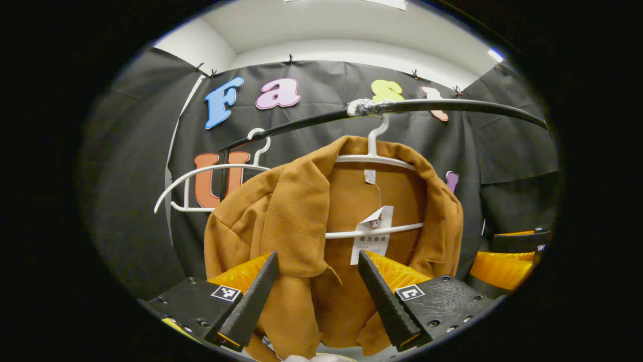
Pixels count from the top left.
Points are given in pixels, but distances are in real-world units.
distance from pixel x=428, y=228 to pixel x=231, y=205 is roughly 8.9in
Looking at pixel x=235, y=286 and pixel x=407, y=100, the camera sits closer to pixel x=235, y=286.
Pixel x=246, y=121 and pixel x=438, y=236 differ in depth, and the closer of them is pixel x=438, y=236.
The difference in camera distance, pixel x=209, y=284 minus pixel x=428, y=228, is -4.2in.
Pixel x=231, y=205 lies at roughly 5.3in from the camera.
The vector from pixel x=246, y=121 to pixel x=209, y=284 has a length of 27.6in.
